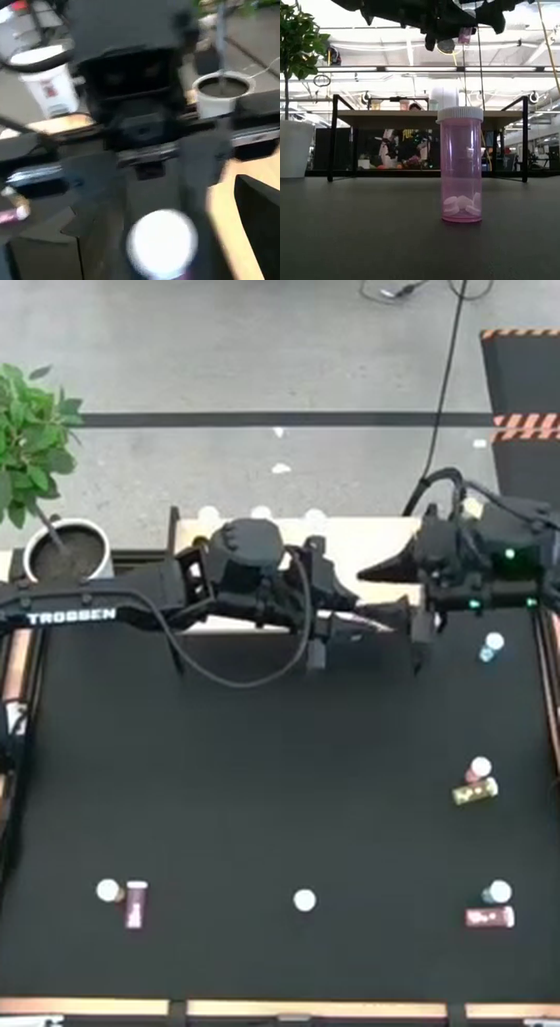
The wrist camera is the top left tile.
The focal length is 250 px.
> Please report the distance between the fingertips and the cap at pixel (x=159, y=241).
About 26 millimeters straight-line.
